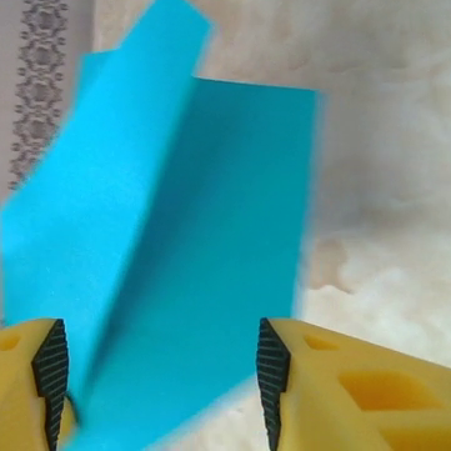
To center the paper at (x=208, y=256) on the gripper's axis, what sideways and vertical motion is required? 1.7 cm right and 3.7 cm down
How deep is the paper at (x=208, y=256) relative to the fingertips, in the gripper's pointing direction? 7.5 cm
